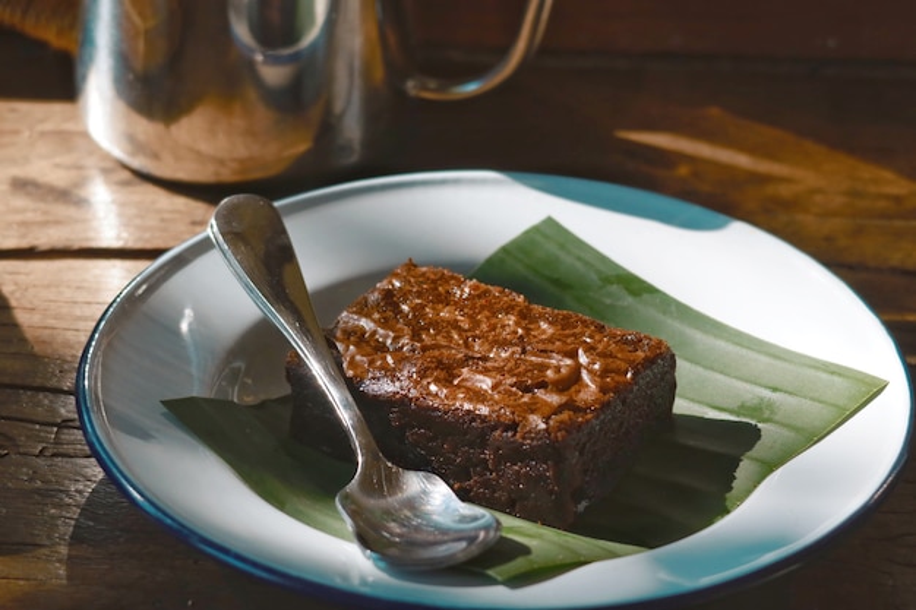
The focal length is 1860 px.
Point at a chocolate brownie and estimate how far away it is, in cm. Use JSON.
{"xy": [495, 391], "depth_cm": 42.3}
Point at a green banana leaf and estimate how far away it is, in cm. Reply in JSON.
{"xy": [667, 476], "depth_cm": 43.9}
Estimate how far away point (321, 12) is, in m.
0.533
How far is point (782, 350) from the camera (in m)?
0.466
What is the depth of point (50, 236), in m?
0.555
